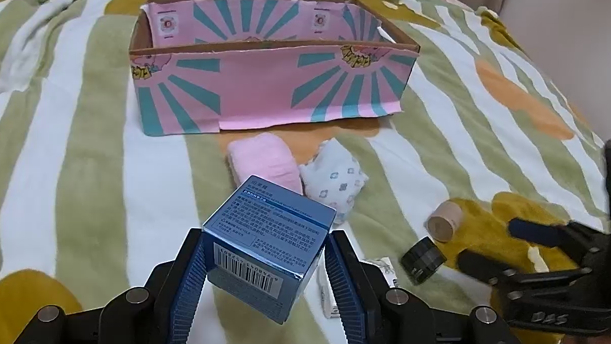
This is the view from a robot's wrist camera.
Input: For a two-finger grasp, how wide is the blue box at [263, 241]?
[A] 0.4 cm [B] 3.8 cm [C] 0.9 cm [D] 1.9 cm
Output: B
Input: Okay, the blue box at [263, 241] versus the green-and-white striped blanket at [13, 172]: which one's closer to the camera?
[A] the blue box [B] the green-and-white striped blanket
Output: A
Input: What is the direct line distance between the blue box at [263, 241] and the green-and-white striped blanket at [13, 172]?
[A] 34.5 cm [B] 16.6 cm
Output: A
